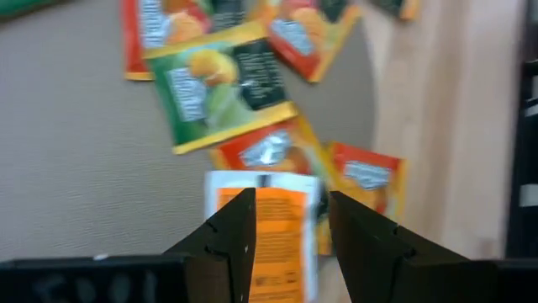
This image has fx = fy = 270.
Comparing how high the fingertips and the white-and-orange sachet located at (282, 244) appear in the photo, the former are higher.
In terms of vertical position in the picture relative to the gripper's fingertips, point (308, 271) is further down.
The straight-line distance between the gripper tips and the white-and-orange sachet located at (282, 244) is 6.7 centimeters.
